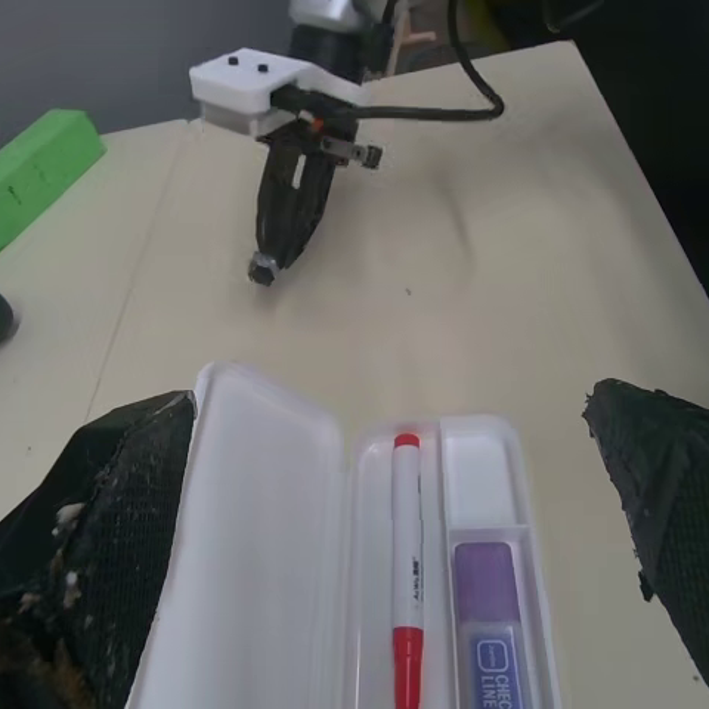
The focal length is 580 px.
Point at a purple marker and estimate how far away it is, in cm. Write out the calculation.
Location: (492, 675)
Edge pixels: (459, 631), (520, 623)
Size in the image = √((520 - 459)² + (631 - 623)²) = 62 px
Real size ≈ 2.5 cm
Distance from the camera = focal length · real size / size in the image = 580 · 2.5 / 62 = 23.4 cm
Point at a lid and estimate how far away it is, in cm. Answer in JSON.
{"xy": [247, 634], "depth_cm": 22.5}
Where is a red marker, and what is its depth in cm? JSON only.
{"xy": [408, 513], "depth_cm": 28.0}
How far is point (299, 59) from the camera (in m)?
0.319
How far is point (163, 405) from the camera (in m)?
0.091
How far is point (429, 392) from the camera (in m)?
0.325
